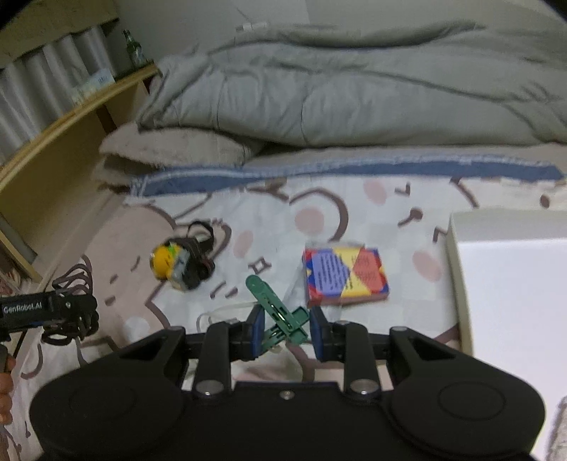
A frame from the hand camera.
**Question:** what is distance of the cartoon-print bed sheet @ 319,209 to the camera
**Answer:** 373 millimeters.

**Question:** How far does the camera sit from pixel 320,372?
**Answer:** 236 millimeters.

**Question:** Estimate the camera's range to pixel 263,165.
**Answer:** 588 millimeters.

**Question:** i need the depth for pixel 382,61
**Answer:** 483 millimeters.

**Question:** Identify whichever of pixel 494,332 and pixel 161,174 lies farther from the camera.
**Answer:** Pixel 161,174.

